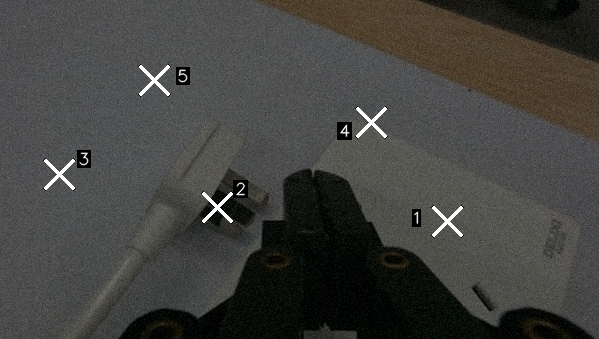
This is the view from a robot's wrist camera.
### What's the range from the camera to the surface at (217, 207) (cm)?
About 12.8 cm from the camera.

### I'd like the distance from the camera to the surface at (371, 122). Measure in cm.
That's 17.7 cm.

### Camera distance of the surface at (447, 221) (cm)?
About 12.0 cm.

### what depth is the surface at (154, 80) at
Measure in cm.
Roughly 18.9 cm from the viewpoint.

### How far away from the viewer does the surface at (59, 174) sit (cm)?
About 15.3 cm.

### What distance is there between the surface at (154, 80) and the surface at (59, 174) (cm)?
About 6.7 cm apart.

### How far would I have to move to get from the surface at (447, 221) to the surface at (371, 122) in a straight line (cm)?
Around 7.1 cm.

